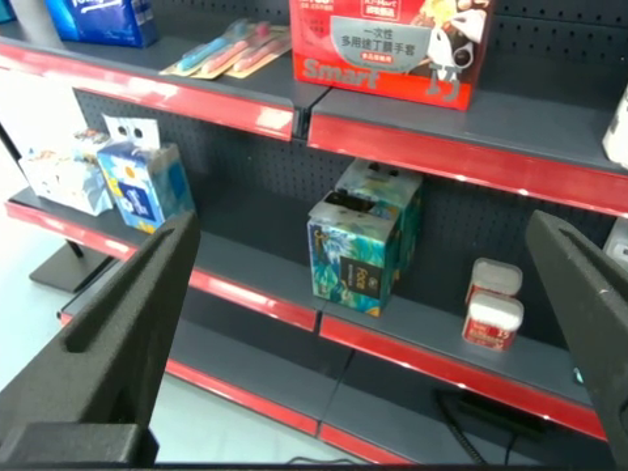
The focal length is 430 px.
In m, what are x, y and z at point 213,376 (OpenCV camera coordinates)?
(-0.233, 0.330, 1.019)

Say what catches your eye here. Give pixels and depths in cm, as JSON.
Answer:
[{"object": "teal box", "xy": [365, 236], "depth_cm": 64.6}]

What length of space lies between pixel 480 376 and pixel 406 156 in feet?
1.33

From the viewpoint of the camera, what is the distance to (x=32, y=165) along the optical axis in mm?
940

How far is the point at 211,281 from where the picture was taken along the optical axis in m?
0.83

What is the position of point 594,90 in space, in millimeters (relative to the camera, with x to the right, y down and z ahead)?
(360, -186, 537)

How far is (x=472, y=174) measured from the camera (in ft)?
1.51

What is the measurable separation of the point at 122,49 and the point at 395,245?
20.25 inches

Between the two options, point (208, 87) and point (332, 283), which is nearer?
point (208, 87)

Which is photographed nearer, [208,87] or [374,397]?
[208,87]

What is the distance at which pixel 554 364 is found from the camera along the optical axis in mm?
684

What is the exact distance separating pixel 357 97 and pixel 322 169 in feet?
1.17

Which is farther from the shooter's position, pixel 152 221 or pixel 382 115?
pixel 152 221

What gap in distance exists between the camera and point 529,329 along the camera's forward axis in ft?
2.42

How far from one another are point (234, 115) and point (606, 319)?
20.48 inches

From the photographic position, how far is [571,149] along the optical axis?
0.44 metres

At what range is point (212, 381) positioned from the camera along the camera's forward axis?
1.01 meters

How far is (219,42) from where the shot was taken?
0.64 m
